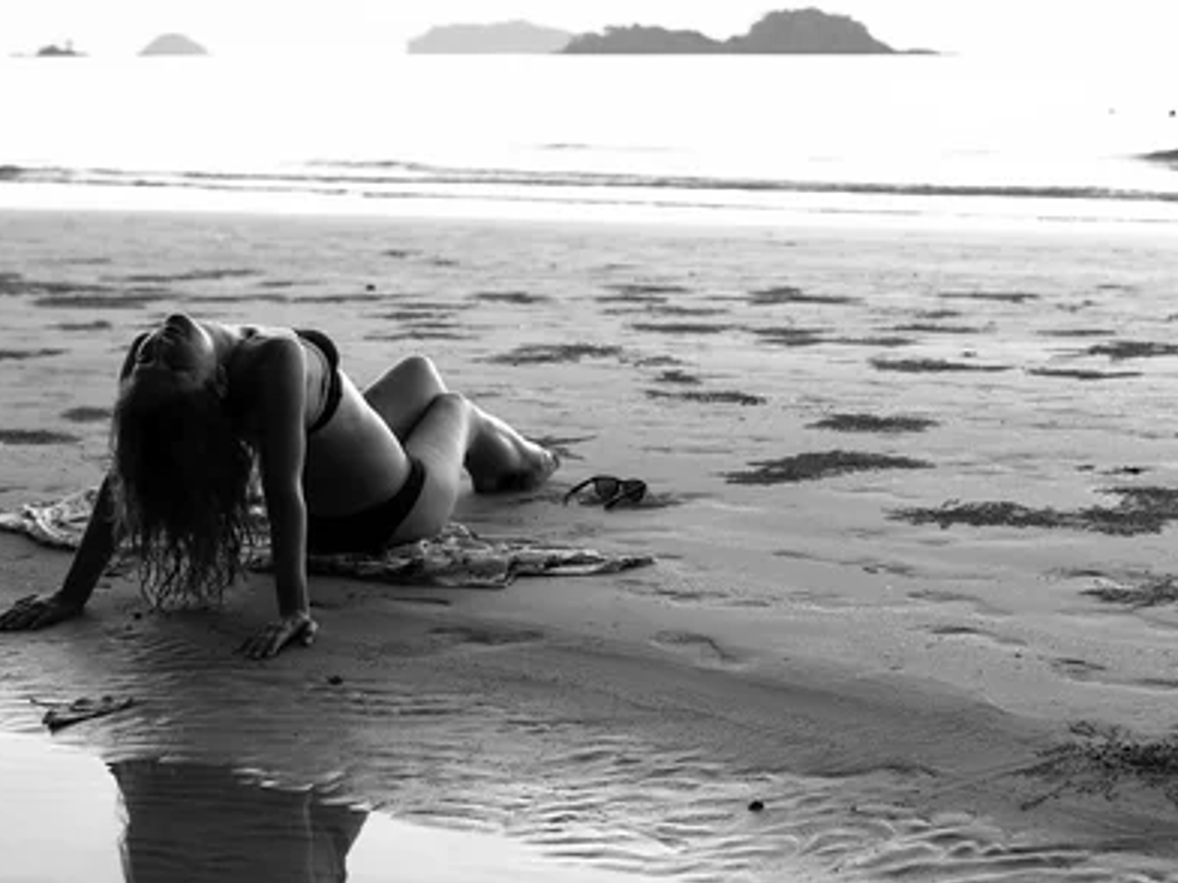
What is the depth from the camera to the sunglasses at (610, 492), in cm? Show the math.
Edges: (568, 487), (646, 497)
True size across the view ~ 29.9 cm
Apparent size = sqrt((646 - 568)**2 + (497 - 487)**2) = 79 px
Focal length ~ 2140 px
Depth = focal length * true size / apparent size = 2140 * 29.9 / 79 = 809.9 cm
